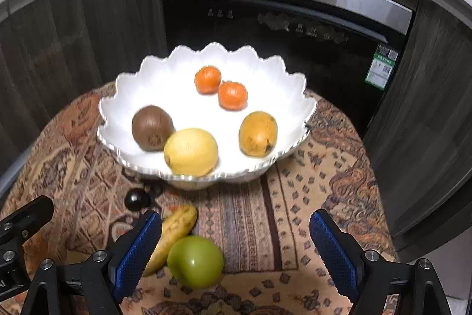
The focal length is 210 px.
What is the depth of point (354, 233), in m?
0.200
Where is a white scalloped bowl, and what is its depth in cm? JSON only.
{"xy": [164, 83], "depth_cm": 33.4}
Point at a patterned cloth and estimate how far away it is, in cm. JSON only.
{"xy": [276, 306], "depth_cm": 15.5}
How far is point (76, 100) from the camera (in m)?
0.368
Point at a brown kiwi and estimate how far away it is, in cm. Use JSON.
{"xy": [153, 128], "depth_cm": 23.9}
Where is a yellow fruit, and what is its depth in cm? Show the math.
Location: (191, 151)
Edges: (163, 152), (218, 152)
Size in pixels = 218 - 163 = 55 px
Actual size: about 5.7 cm
Depth = focal length * actual size / size in pixels = 210 * 5.7 / 55 = 21.8 cm
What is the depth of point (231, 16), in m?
0.405
